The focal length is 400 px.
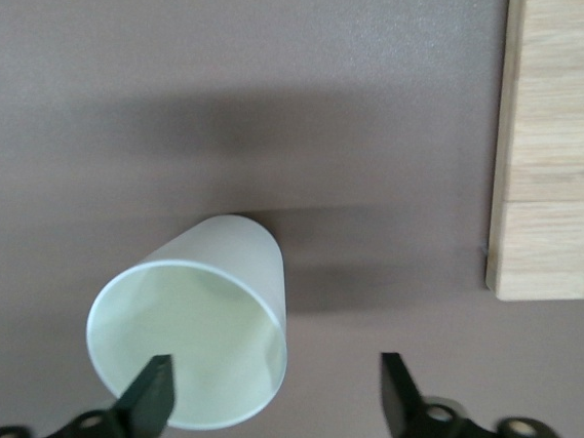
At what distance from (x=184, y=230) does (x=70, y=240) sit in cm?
6.8

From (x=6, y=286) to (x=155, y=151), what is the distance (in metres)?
0.132

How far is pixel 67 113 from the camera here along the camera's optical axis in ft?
0.672

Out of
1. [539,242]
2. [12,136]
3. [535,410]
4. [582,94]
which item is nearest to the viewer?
[582,94]

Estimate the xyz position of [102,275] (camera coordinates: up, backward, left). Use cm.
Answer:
(-3.3, -23.4, 11.1)

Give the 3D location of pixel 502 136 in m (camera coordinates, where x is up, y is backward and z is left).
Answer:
(0.039, -0.184, -0.100)

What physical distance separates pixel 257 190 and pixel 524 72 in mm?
135

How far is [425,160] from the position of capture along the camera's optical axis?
0.647 feet

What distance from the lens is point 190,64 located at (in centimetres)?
19.2

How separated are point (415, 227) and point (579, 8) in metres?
0.116

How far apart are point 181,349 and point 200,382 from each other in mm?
20

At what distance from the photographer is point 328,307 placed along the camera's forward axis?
22.9 centimetres

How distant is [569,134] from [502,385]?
15.3 centimetres

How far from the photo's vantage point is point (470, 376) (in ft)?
0.776

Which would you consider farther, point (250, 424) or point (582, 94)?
point (250, 424)

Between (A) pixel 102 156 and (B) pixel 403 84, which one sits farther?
(A) pixel 102 156

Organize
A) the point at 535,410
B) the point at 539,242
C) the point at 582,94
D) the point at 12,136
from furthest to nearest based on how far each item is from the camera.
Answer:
the point at 535,410
the point at 12,136
the point at 539,242
the point at 582,94

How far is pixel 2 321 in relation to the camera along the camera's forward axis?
0.251 meters

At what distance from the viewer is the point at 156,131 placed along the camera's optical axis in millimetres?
204

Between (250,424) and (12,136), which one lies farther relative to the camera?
(250,424)

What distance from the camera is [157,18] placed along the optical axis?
0.187m

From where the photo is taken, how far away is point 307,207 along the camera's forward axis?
0.691 feet

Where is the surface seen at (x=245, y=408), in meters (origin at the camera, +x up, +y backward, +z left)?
(-0.077, -0.160, 0.019)
